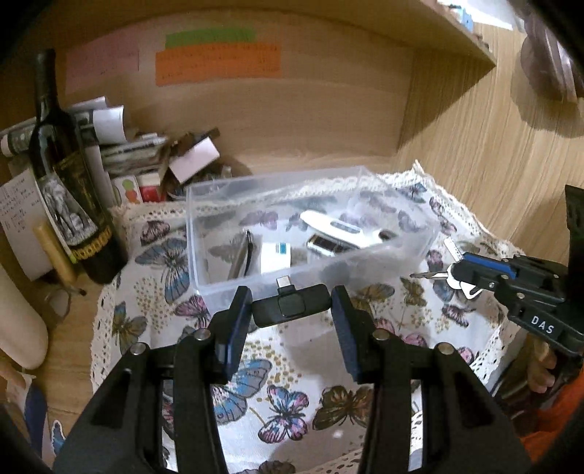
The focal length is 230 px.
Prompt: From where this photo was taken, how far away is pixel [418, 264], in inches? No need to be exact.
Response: 10 inches from the camera.

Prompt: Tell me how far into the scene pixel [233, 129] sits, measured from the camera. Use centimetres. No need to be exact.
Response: I'd say 35 centimetres.

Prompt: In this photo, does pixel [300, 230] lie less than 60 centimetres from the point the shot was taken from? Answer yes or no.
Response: Yes

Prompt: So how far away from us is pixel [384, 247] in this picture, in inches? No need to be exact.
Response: Somewhere near 7 inches.

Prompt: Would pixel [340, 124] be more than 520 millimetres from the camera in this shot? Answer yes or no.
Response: No

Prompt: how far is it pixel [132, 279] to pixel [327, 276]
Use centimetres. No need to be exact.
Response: That's roughly 22 centimetres.

